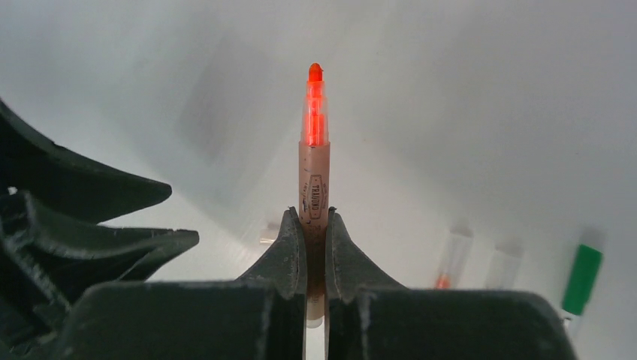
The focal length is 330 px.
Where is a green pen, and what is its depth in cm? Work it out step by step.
Location: (589, 256)
Endpoints: (566, 329), (592, 247)
Size in the image = √((592 - 566)² + (329 - 247)²) = 86 px
Physical size ≈ 5.4 cm
Distance from the camera = focal length × physical size / size in the image = 330 × 5.4 / 86 = 20.7 cm
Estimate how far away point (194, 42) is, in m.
0.270
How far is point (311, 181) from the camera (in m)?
0.113
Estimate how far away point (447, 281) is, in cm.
21.8
